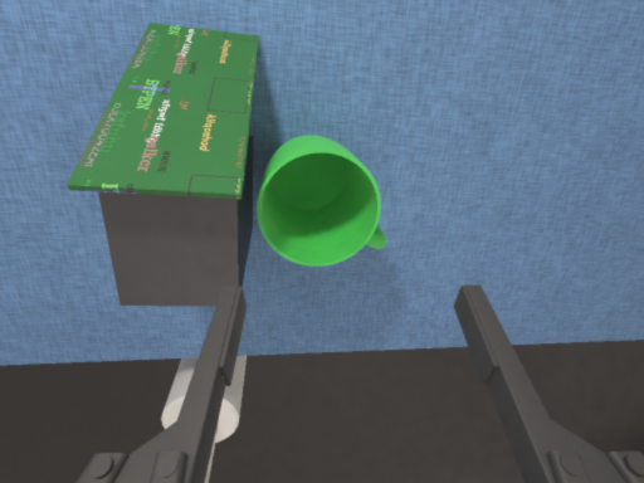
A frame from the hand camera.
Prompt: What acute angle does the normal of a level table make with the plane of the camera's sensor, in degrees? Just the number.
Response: 63

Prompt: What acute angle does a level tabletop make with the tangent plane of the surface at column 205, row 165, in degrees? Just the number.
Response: 60

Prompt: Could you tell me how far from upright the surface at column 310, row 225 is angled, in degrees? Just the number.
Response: 5

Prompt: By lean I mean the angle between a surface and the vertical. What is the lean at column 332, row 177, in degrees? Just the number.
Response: 90

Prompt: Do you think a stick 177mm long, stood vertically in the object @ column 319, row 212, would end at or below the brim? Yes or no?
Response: no

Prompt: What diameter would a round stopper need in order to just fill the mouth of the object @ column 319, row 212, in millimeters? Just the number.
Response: 78

